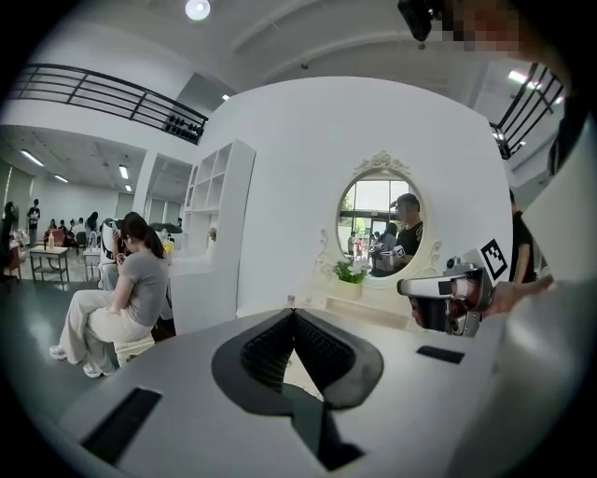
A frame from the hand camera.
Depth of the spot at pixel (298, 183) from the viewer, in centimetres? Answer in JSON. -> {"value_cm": 94.6}
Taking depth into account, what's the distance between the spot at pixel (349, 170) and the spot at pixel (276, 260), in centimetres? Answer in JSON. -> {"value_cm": 76.7}
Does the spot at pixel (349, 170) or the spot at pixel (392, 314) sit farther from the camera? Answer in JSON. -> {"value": "spot at pixel (349, 170)"}
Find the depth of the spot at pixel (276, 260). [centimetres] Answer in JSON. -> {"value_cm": 101.5}
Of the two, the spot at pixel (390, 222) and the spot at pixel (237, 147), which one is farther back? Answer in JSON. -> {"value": "spot at pixel (237, 147)"}
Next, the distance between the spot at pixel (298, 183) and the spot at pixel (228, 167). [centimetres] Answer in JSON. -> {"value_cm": 62.7}
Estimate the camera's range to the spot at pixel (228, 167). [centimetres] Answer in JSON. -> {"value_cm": 103.9}
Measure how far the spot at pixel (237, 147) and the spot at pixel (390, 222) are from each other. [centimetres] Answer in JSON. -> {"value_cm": 132.5}
